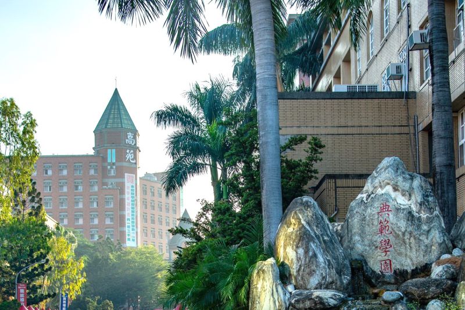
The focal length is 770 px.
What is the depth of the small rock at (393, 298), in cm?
1291.4
